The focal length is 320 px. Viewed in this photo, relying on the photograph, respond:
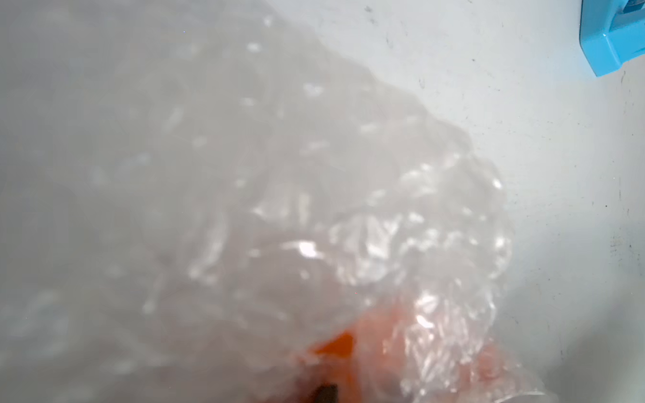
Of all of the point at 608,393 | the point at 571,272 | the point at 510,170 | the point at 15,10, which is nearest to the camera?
the point at 15,10

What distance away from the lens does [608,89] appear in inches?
10.64

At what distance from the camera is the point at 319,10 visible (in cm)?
10.5

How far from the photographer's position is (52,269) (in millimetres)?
70

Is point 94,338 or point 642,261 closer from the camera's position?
point 94,338

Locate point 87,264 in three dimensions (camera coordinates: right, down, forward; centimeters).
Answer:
(-4.8, 1.3, 7.3)

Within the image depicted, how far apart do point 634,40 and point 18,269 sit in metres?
0.361

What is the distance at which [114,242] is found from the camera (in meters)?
0.075

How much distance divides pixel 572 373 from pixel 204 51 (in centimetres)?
27.8

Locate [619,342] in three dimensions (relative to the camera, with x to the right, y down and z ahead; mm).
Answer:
(276, 123, 264)

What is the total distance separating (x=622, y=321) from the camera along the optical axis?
0.898 feet

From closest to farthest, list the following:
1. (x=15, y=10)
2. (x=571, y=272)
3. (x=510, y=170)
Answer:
(x=15, y=10)
(x=510, y=170)
(x=571, y=272)

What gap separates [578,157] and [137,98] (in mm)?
274

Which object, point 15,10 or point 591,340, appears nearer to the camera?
point 15,10

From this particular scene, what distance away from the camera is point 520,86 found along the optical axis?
17.6 centimetres

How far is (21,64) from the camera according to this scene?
0.228ft

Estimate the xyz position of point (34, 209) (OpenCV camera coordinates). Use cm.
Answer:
(-5.5, 0.2, 6.9)

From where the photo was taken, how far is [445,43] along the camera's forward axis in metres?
0.139

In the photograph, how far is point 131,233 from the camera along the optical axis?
0.076m

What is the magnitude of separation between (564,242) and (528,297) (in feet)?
0.203

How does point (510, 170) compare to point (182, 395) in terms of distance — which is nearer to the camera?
point (182, 395)

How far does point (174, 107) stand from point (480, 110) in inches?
5.28

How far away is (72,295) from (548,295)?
22.9cm
